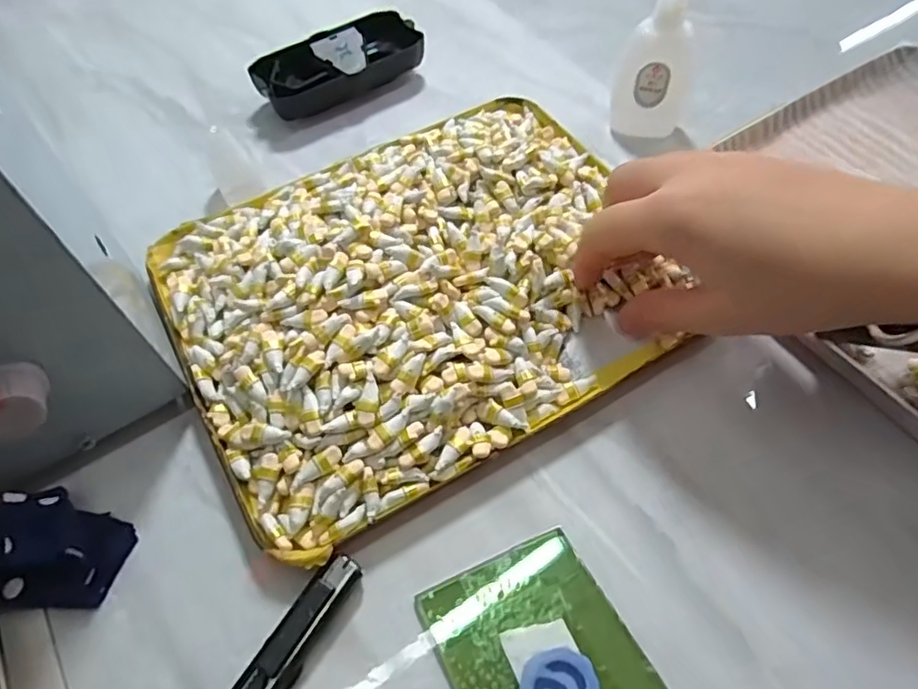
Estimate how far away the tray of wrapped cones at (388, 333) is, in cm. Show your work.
Edges: (202, 421), (608, 172)
Physical span ≈ 23.7 cm
Span in pixels = √((608 - 202)² + (421 - 172)²) = 476 px
Focal length ≈ 600 px
Depth = focal length · physical span / span in pixels = 600 · 23.7 / 476 = 29.9 cm
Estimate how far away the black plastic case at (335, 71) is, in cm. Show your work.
Edges: (263, 96), (419, 31)
Physical span ≈ 11.4 cm
Span in pixels = √((419 - 263)² + (96 - 31)²) = 169 px
Depth = focal length · physical span / span in pixels = 600 · 11.4 / 169 = 40.5 cm
